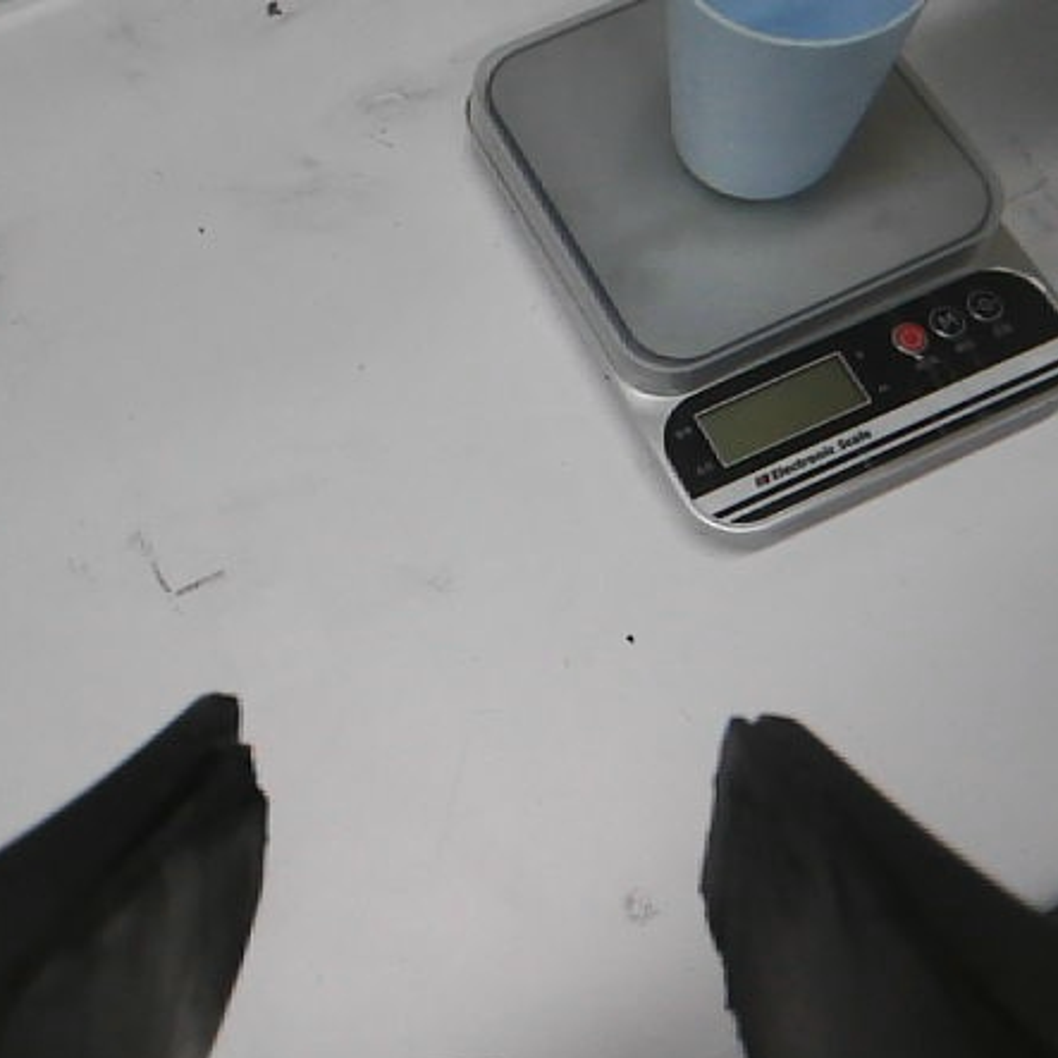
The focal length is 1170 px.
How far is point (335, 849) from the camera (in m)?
0.35
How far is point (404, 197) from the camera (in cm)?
44.4
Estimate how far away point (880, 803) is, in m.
0.10
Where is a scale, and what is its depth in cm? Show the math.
Pixel: (808, 347)
Edges: (590, 333), (954, 128)
Size in the image = sqrt((954 - 590)**2 + (333 - 128)**2) = 418 px
Actual size ~ 14.5 cm
Distance from the camera = focal length * actual size / size in the image = 1170 * 14.5 / 418 = 40.6 cm
